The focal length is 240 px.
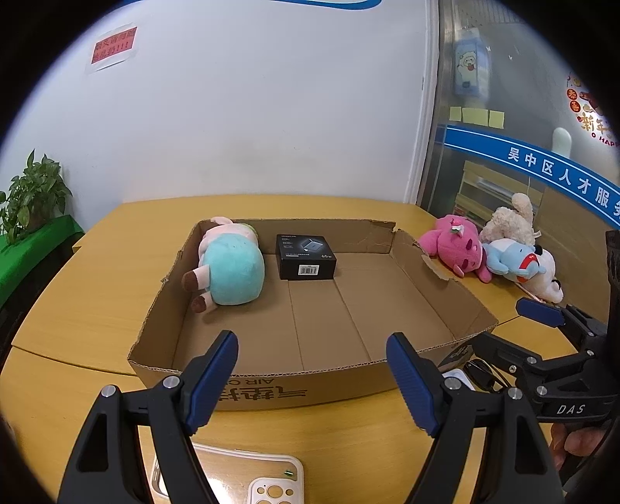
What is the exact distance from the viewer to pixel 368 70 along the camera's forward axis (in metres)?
0.70

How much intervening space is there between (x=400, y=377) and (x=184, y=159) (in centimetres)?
95.6

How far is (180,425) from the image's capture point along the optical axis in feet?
0.17

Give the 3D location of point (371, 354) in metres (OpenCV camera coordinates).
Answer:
(0.081, 0.116, 0.301)

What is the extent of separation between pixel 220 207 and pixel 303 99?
50.9cm

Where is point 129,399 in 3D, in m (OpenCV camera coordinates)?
(-0.065, 0.047, 0.057)

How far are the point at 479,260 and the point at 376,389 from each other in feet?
1.48

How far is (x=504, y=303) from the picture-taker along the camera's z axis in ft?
1.44

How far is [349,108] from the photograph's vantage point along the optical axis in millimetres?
786

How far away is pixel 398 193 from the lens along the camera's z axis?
1.04 m

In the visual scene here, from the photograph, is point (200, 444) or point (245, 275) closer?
point (200, 444)

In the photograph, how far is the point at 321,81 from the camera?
0.70 m

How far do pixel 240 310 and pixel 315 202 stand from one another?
0.62 metres

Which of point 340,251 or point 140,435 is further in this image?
point 340,251

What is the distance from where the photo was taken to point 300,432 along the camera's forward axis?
0.679 feet

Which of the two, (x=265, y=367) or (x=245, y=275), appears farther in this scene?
(x=245, y=275)

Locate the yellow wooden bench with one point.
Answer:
[96,279]

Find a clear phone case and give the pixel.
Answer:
[247, 476]

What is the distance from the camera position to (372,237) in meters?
0.54
